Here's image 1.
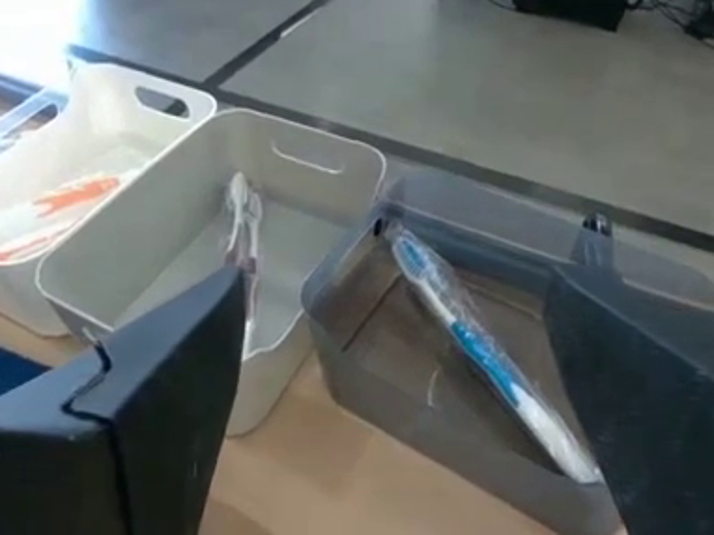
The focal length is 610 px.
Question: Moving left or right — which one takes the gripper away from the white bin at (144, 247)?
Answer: right

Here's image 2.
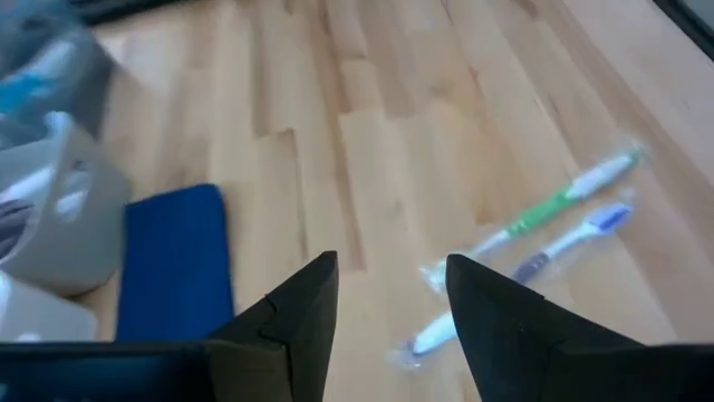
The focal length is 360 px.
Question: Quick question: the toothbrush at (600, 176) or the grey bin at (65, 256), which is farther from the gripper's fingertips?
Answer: grey bin

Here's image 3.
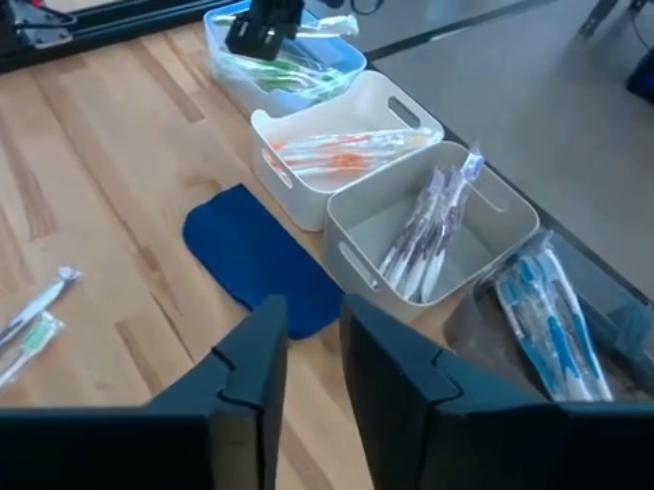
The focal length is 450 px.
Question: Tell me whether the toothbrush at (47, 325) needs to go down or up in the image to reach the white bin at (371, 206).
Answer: up

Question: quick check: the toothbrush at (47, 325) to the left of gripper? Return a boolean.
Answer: True

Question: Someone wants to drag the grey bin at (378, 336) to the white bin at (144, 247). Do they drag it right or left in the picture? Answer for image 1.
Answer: left

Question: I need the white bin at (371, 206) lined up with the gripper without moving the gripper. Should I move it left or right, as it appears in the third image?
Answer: left

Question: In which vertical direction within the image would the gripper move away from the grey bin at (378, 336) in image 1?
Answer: up

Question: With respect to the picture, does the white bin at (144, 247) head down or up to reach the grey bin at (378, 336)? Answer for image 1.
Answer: down

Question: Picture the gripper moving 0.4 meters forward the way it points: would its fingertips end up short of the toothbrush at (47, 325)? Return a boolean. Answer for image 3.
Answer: False

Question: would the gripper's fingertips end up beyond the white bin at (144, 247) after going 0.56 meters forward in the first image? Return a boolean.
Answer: True

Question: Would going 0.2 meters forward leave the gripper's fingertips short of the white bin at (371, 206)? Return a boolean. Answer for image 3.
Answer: True

